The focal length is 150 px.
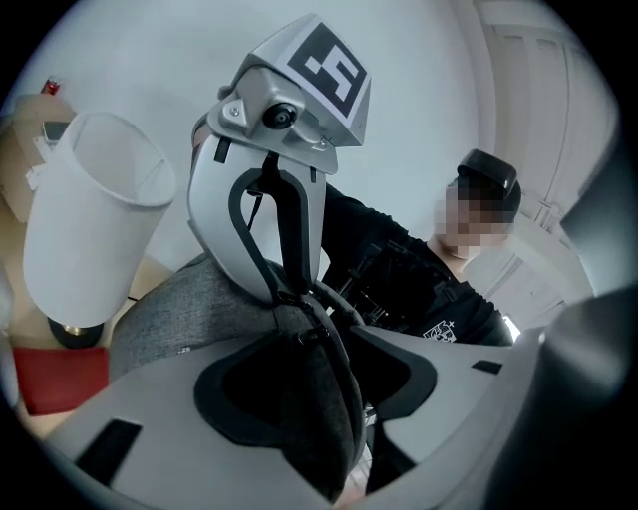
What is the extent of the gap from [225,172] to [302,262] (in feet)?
0.27

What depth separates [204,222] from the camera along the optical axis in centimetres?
7.4

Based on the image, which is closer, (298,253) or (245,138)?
(245,138)

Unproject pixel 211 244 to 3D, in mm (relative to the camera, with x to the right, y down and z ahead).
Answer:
(-63, -6, 79)

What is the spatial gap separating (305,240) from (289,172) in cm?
5.4

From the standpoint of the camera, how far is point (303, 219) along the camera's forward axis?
0.12m

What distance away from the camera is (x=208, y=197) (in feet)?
0.24

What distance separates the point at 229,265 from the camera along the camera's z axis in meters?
0.09

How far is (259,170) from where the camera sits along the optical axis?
0.305 ft

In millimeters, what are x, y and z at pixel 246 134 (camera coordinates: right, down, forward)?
(-45, -76, 75)

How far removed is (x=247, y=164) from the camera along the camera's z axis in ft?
0.28

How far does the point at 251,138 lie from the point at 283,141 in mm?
25

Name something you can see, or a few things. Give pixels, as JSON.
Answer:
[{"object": "white cup", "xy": [90, 218]}]

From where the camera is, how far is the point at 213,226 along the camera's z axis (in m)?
0.08

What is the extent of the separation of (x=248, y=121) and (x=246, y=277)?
0.10 m

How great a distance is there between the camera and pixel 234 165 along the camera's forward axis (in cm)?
7.9

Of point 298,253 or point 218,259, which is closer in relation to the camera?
point 218,259
